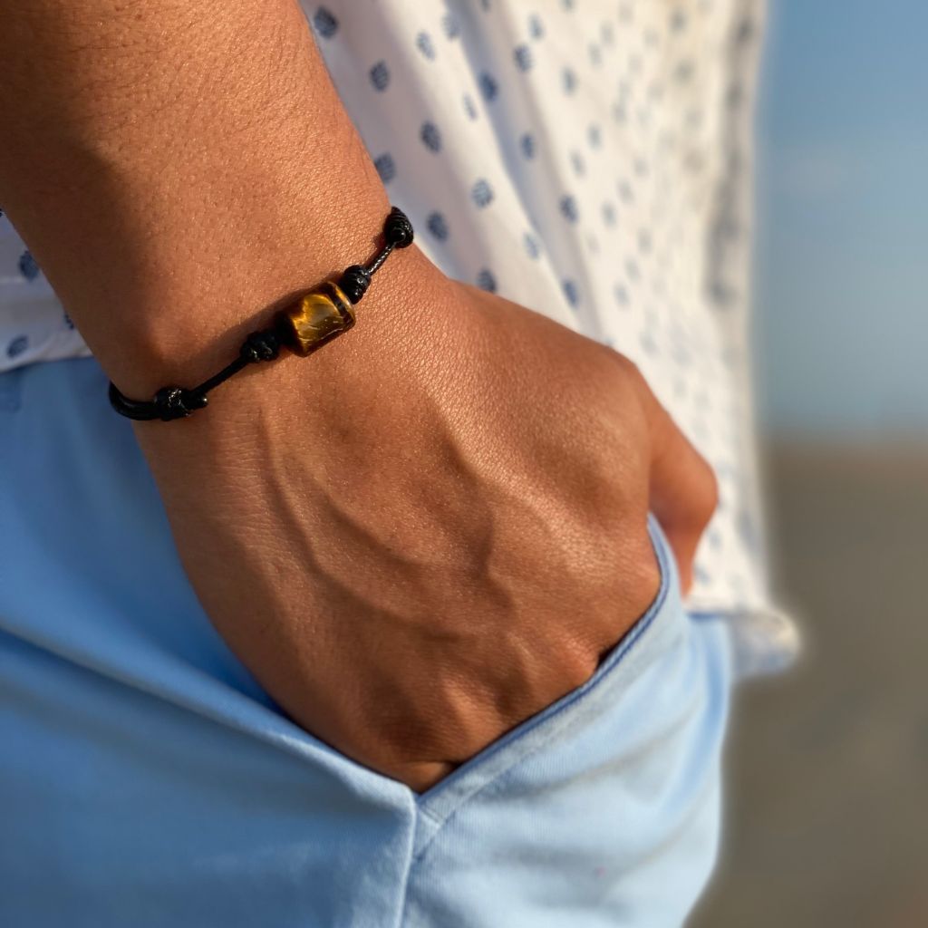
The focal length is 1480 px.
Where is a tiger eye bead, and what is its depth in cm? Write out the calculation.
Position in the image: (315, 318)
Endpoints: (284, 341), (347, 297)
Span in pixels = sqrt((347 - 284)^2 + (341 - 297)^2) = 77 px
Real span ≈ 1.5 cm
Distance from the camera = focal length * real span / span in pixels = 1480 * 1.5 / 77 = 28.8 cm
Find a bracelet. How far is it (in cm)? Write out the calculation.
Position in the image: (285, 332)
Endpoints: (140, 420), (410, 242)
Span in pixels = sqrt((410 - 140)^2 + (420 - 242)^2) = 323 px
Real span ≈ 6.3 cm
Distance from the camera = focal length * real span / span in pixels = 1480 * 6.3 / 323 = 28.9 cm
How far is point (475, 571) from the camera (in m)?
0.31
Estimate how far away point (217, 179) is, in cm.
28.4
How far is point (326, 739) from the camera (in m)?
0.31
